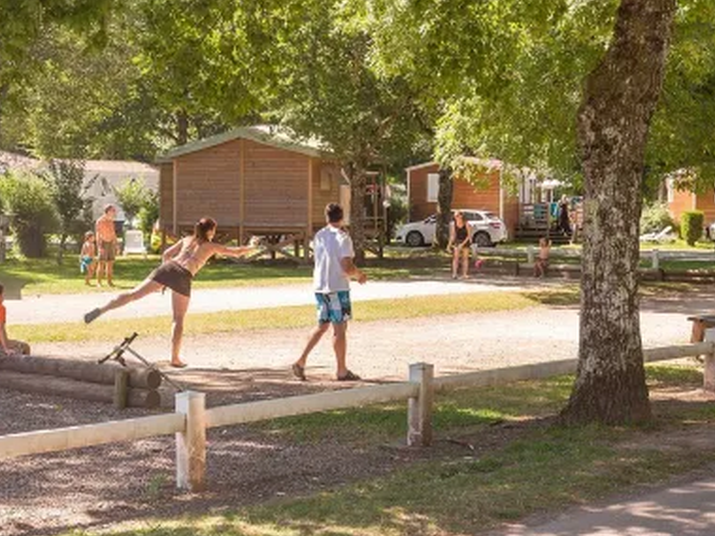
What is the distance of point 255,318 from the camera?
939 inches

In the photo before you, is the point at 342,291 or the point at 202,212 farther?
the point at 202,212

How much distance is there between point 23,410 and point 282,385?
2.85 metres

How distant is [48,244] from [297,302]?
23.1m

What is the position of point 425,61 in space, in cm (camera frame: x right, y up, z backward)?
(83, 253, -1745)

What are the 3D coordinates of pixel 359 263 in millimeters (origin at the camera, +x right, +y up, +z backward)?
(56, 140, -42021)

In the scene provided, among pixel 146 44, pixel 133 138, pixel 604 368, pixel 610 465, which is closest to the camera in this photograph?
pixel 610 465

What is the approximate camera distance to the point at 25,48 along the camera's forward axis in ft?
39.6

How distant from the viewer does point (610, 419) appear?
40.1ft

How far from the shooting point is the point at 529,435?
1202 centimetres

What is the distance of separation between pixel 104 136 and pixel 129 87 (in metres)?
11.0

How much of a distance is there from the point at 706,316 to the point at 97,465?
8772 millimetres

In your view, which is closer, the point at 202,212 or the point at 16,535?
the point at 16,535

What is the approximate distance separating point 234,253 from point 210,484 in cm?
546

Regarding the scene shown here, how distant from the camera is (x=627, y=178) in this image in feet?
39.8

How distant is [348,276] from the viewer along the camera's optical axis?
49.4 ft

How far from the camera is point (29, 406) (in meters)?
14.2

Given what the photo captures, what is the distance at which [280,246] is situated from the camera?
41.8 metres

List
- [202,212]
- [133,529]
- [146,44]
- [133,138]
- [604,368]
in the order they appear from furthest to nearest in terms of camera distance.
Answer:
[133,138], [202,212], [146,44], [604,368], [133,529]

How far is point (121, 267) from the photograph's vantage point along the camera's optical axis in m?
41.5

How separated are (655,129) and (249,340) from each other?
12.3m

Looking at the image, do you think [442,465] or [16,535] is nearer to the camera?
[16,535]

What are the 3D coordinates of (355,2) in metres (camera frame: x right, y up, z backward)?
(-0.04, 5.44, -29.25)
